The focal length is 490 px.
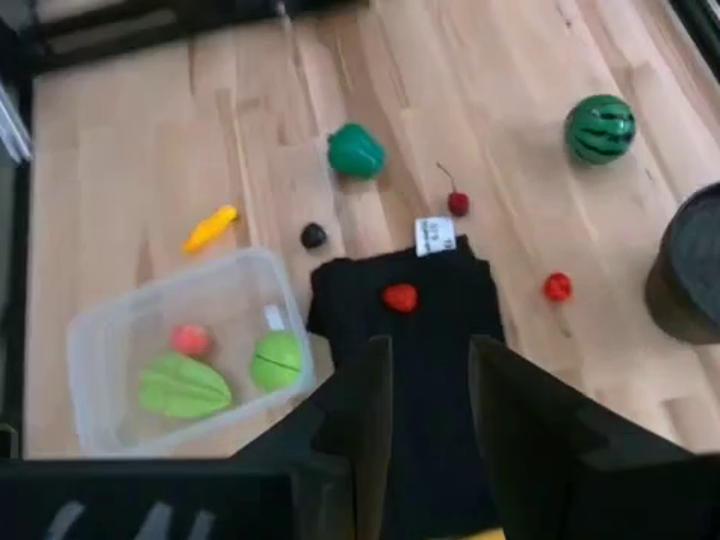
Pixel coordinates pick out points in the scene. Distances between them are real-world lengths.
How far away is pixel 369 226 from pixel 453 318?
12.3 centimetres

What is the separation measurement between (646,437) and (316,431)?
4.2 centimetres

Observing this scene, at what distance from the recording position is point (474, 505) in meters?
0.362

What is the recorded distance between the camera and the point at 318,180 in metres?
0.500

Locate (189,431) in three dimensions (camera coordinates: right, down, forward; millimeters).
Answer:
(-116, 111, 343)

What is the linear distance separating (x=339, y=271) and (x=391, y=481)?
176 mm

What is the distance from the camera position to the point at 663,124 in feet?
1.531

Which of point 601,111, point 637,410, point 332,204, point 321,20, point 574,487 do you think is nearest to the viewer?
point 574,487

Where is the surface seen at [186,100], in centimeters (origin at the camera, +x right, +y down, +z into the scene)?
(-19.4, -19.1, 56.3)

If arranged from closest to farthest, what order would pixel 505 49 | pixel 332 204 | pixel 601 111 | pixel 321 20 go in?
pixel 601 111 → pixel 332 204 → pixel 505 49 → pixel 321 20

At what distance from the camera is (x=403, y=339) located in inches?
16.42

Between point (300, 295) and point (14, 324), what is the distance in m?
0.283

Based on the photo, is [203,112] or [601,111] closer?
[601,111]

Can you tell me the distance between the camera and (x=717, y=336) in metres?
0.323

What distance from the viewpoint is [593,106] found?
1.379 feet

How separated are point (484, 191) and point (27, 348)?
0.459 metres

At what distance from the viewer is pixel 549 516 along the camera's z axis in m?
0.063

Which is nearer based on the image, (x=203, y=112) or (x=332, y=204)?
(x=332, y=204)

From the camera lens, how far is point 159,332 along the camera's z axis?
1.527ft

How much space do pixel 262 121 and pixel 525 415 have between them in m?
0.517

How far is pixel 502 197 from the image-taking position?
0.465 metres

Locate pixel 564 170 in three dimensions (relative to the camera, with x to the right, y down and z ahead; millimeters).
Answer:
(200, -97, 465)
